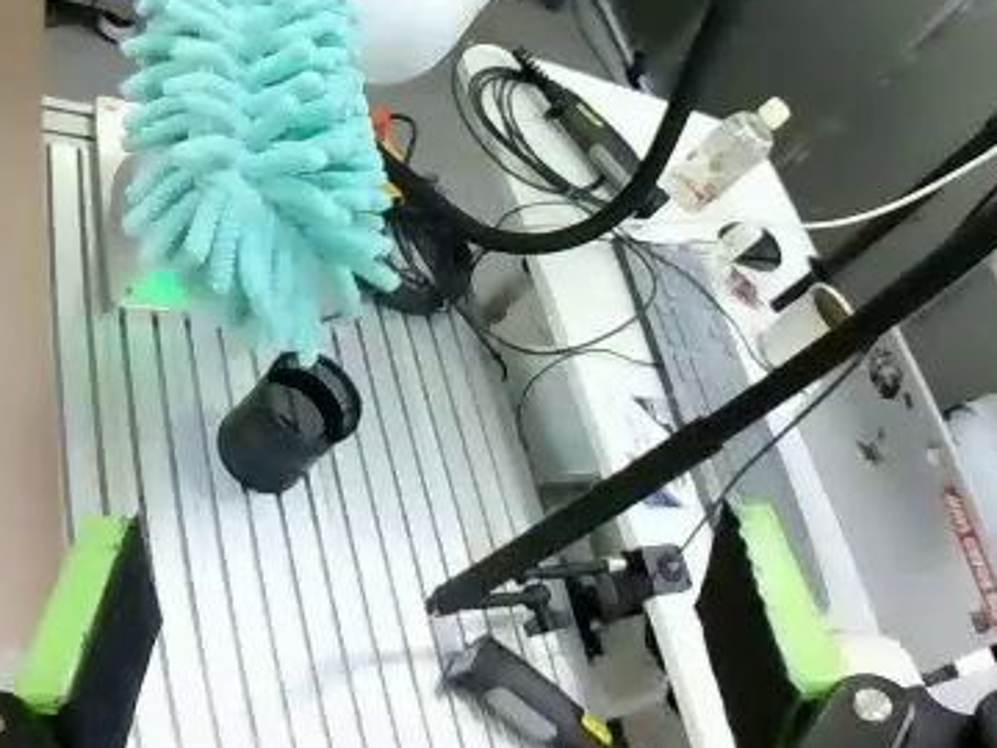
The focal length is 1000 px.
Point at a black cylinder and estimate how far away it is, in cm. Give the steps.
Position in the image: (303, 408)
Endpoints: (230, 469), (343, 371)
Span in the image = sqrt((343 - 230)^2 + (469 - 371)^2) = 150 px
Physical span ≈ 10.4 cm
Distance = focal length * physical span / span in the image = 1000 * 10.4 / 150 = 69.3 cm
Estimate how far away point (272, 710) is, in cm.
60.1
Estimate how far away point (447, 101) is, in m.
1.124
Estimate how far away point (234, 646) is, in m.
0.614
